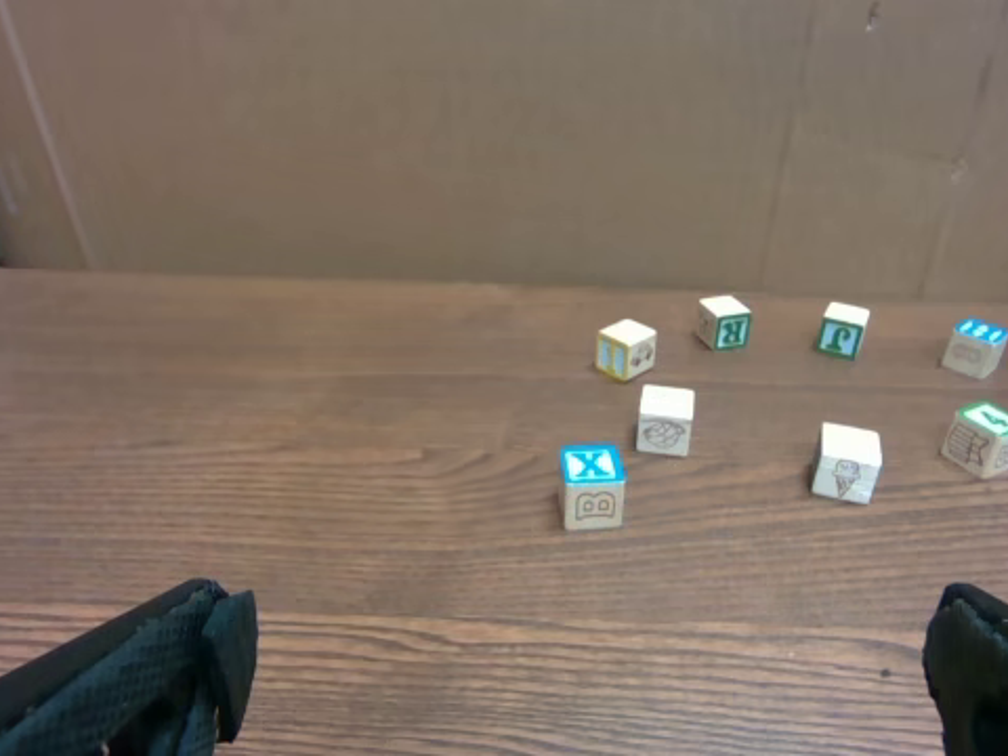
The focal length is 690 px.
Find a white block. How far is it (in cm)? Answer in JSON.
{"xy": [664, 402], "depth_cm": 39.8}
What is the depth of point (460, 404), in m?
0.446
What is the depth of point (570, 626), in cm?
29.6
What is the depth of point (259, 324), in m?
0.539
